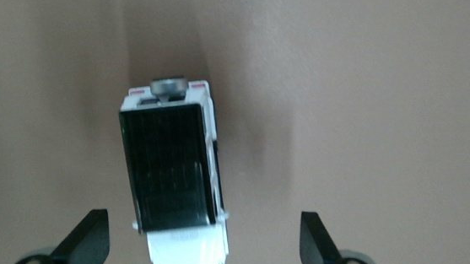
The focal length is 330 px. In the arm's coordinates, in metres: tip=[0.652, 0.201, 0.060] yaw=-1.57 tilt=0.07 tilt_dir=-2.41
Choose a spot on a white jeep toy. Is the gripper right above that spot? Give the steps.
White jeep toy: pixel (174, 180)
Where the gripper would land: (207, 203)
Error right in the picture ≈ -0.017 m
Error up in the picture ≈ 0.015 m
Picture right, in the arm's axes = (cos(yaw), sin(yaw)) = (cos(-1.57), sin(-1.57)) = (0.001, -1.000)
Picture up, in the arm's axes = (-sin(yaw), cos(yaw)) = (1.000, 0.001)
Move = error right * picture right + error up * picture up = -0.017 * (0.001, -1.000) + 0.015 * (1.000, 0.001) = (0.015, 0.017) m
Target = tip + move = (0.652, 0.201) + (0.015, 0.017) = (0.667, 0.218) m
Distance to move = sqrt(0.015^2 + 0.017^2) = 0.023 m
Lined up (within 0.02 m)? 0.023 >= 0.02, so no
